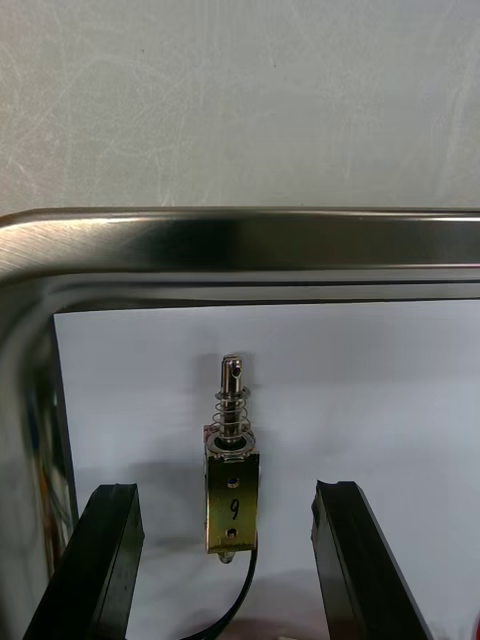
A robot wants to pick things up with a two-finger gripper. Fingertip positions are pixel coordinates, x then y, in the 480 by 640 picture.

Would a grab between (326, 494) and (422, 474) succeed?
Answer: No

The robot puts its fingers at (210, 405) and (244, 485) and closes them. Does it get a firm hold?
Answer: No

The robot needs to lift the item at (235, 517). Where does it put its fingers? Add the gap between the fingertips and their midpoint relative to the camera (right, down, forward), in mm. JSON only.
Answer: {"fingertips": [[159, 445], [290, 437]], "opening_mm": 37, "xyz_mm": [-1, 37, 109]}

